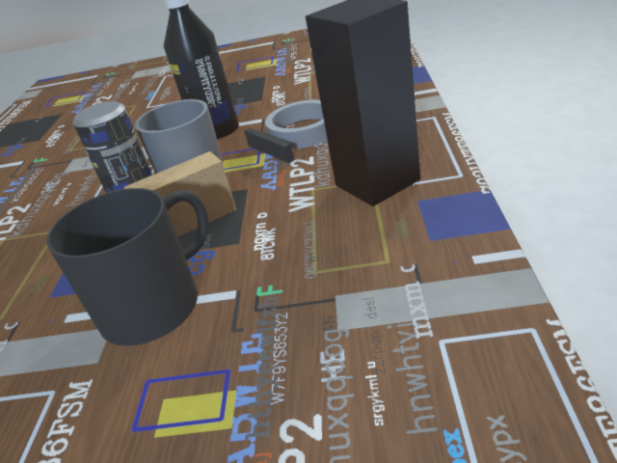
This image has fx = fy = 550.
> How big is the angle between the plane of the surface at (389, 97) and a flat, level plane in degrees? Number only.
90
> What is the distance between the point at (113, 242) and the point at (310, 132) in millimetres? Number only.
292
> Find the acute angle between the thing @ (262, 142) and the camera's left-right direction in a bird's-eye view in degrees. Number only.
50
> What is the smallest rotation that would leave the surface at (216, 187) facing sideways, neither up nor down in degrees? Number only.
0
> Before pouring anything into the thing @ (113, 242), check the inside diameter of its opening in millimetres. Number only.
90
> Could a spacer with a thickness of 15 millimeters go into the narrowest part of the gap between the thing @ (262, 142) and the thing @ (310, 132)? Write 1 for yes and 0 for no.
0
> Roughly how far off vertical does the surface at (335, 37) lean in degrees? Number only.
0
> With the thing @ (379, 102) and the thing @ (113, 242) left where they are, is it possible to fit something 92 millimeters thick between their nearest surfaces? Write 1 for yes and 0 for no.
1
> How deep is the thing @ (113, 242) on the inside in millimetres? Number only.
96
